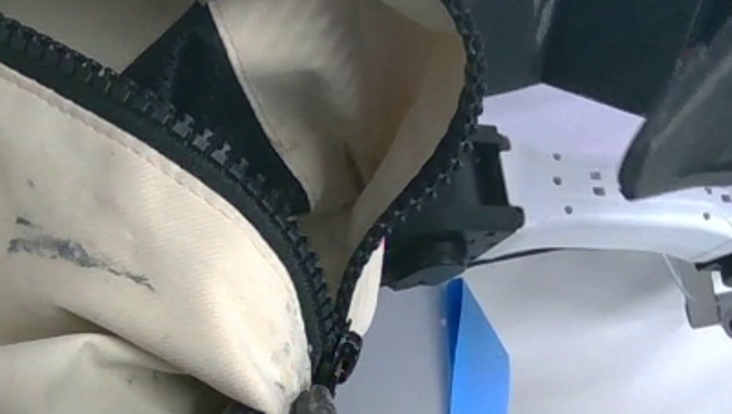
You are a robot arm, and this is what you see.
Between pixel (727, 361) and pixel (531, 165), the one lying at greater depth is pixel (727, 361).
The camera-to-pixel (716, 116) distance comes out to seventeen centimetres.
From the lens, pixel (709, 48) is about seventeen centimetres away.
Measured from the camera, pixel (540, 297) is one hundred seventeen centimetres away.
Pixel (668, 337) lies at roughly one hundred twenty-three centimetres from the camera.
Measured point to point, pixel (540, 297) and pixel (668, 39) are ninety-seven centimetres apart.
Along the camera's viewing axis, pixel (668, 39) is twenty-three centimetres out.
